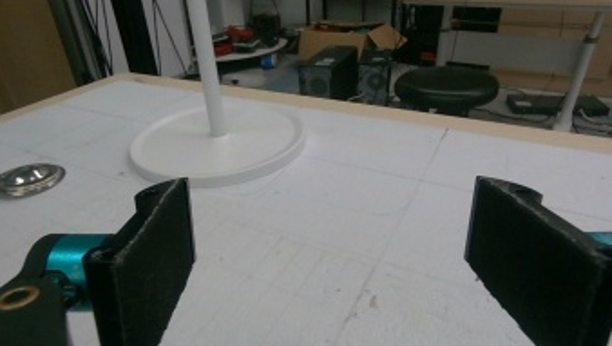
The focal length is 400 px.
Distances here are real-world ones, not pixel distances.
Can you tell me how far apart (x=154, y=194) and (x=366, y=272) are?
8.83 inches

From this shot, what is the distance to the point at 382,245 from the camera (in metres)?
0.308

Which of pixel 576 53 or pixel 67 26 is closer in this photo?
pixel 576 53

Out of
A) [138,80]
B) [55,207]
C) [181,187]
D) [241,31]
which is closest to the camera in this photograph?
[181,187]

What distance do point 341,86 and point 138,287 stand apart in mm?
1952

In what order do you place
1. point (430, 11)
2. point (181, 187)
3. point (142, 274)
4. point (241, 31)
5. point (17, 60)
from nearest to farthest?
1. point (142, 274)
2. point (181, 187)
3. point (17, 60)
4. point (430, 11)
5. point (241, 31)

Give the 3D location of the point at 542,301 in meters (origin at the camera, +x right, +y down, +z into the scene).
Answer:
(0.046, 0.025, 0.078)

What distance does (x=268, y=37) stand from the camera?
3366 mm

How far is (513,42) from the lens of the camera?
1.826m

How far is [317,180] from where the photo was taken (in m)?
0.396

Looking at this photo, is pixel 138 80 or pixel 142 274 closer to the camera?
pixel 142 274

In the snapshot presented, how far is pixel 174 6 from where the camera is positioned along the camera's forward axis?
7.948ft

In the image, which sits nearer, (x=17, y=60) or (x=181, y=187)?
(x=181, y=187)

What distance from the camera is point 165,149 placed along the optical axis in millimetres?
446

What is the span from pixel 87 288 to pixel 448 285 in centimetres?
25.3

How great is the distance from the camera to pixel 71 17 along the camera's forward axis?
6.346 feet

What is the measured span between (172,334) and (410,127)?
1.201 feet

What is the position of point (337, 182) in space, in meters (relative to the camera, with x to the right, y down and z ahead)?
(0.031, 0.009, 0.391)

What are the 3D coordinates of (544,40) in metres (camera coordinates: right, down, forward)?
(1.029, -0.572, 1.758)

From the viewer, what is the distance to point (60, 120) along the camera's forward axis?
22.33 inches

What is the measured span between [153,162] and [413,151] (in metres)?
0.286

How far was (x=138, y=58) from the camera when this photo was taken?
1.470 metres

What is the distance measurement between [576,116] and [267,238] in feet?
7.324
